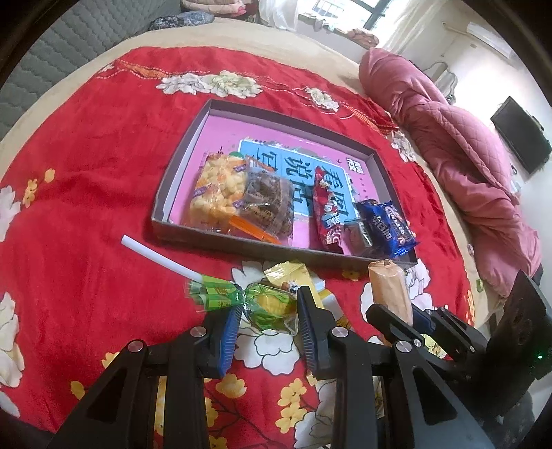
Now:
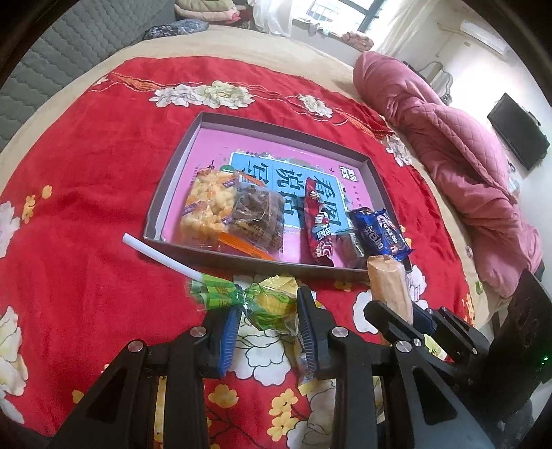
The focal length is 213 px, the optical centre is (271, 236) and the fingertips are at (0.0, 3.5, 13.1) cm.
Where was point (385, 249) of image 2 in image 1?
[393, 240]
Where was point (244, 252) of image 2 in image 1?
[254, 237]
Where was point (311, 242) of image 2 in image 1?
[321, 230]
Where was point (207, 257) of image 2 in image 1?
[216, 240]
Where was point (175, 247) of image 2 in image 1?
[184, 229]
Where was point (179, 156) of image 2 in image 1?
[188, 141]
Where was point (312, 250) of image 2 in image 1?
[322, 238]
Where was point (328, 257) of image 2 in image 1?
[338, 244]
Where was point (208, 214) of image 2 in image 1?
[219, 197]
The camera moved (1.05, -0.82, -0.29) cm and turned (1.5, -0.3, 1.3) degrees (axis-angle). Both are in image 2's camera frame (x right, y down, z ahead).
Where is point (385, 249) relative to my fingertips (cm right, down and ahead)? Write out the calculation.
Match in image 1: (393, 240)
Lens distortion: too large to triangulate
Estimated depth ≈ 20.5 cm
Right of the camera ≈ 12.2 cm
Down from the camera ≈ 1.4 cm
From the fingertips = (right, down, depth) - fingertips = (12.2, 1.4, 20.5) - (0.0, 3.5, 13.1) = (12.2, -2.1, 7.4) cm
Between the fingers? no
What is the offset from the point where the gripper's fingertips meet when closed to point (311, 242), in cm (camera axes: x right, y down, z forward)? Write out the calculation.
Match in image 1: (321, 230)
Lens distortion: small
Without the rotation = (321, 230) rotated by (-1.5, 0.3, -1.3) degrees = (322, 234)
Parallax in x = 322 - 311 = 11 px
Pixels from centre = 322 - 271 = 51 px
Depth = (focal length · move right - pixels from centre · move ahead) / parallax = (213 · 1.05 - 51 · (-0.29)) / 11 = (223.65 - (-14.79)) / 11 = 238.44 / 11 = 21.7 cm
Right of the camera = (x - centre x) · depth / focal length = (311 - 271) · 21.7 / 213 = 4.1 cm
Down from the camera = (y - centre y) · depth / focal length = (242 - 236) · 21.7 / 213 = 0.6 cm
From the fingertips = (right, down, depth) - fingertips = (4.1, 0.6, 21.7) - (0.0, 3.5, 13.1) = (4.1, -2.9, 8.6) cm
Between the fingers? no
